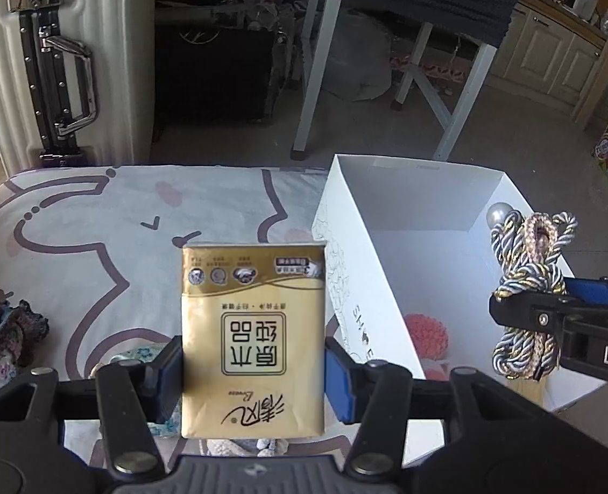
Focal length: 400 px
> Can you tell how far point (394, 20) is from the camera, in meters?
About 1.134 meters.
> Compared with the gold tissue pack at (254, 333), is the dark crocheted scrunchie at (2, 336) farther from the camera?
Yes.
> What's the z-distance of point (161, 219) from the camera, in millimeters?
About 454 millimeters.
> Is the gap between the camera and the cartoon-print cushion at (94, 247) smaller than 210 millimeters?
No.
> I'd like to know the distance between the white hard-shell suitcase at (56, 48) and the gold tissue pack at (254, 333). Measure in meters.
About 0.478 meters.
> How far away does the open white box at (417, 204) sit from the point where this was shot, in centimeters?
About 47.7 centimeters.
